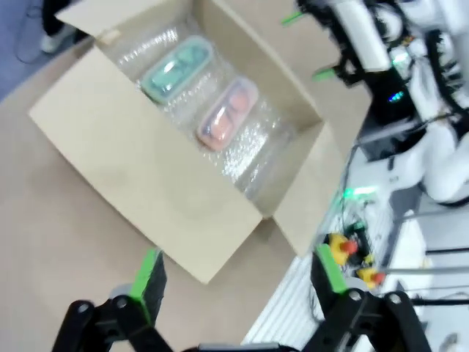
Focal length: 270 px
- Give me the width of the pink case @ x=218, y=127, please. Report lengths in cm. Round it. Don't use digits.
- Six centimetres
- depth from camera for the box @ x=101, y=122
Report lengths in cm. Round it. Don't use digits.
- Thirty centimetres
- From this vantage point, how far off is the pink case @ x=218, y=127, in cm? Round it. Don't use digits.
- Forty-eight centimetres
